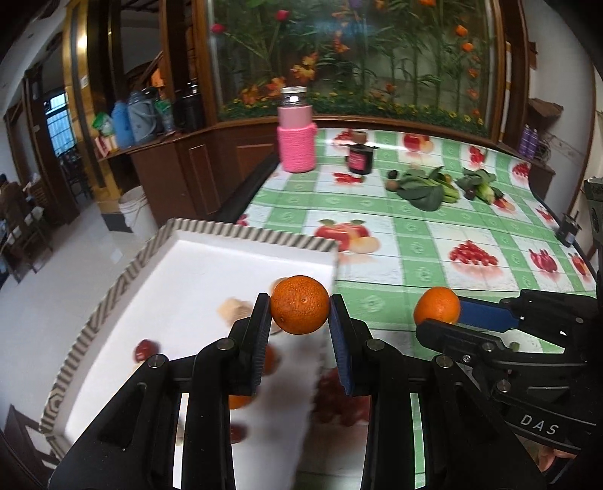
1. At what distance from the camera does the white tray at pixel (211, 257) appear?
From the lens, the white tray at pixel (211, 257) is about 27.7 centimetres away.
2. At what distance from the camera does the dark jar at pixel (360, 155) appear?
From the lens, the dark jar at pixel (360, 155) is about 44.9 centimetres away.
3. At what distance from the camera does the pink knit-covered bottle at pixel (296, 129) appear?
From the lens, the pink knit-covered bottle at pixel (296, 129) is about 42.2 centimetres away.
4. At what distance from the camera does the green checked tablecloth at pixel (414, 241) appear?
From the lens, the green checked tablecloth at pixel (414, 241) is about 30.2 centimetres away.
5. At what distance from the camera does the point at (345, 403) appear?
From the lens, the point at (345, 403) is about 15.5 centimetres away.
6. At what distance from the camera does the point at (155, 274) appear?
From the lens, the point at (155, 274) is about 25.1 centimetres away.
